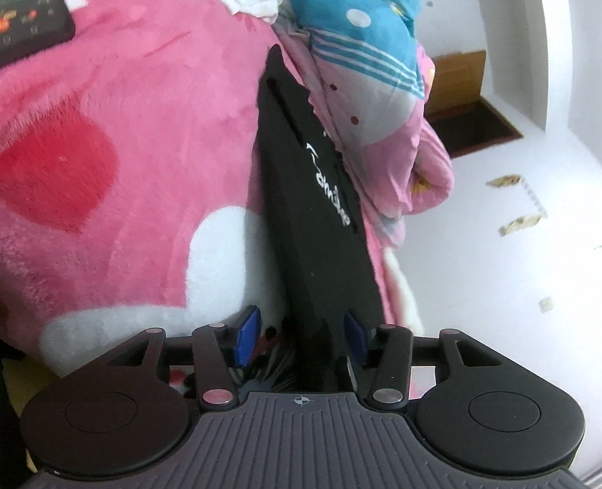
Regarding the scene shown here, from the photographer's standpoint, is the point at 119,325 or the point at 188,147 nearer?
the point at 119,325

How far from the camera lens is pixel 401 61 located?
52.1 centimetres

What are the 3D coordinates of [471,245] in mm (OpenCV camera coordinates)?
(1105, 4, 1641)

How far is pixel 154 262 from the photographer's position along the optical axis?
0.343 feet

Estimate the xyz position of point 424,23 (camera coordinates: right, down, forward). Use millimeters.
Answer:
(1083, -1954, 1800)

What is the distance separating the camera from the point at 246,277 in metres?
0.16

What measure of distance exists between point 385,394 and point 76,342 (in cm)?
10.8

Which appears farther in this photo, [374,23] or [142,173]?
[374,23]

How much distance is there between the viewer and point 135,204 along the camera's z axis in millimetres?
98

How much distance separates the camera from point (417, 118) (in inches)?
22.01

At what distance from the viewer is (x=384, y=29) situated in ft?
1.63

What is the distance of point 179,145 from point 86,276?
7.8 cm

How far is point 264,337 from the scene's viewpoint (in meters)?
0.16

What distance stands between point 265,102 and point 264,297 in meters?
0.21

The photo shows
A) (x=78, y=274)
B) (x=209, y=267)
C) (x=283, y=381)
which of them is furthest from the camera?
(x=283, y=381)

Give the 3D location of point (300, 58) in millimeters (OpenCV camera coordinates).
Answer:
(-2, -420, 552)

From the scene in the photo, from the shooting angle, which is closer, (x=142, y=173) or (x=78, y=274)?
(x=78, y=274)

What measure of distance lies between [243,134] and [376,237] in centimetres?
76.9

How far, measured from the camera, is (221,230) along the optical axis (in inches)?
5.78

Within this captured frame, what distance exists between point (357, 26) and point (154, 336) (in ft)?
2.17

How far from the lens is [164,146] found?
116 mm

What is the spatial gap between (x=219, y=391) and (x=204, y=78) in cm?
18.3

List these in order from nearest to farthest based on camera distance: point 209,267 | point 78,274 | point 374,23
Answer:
point 78,274 → point 209,267 → point 374,23
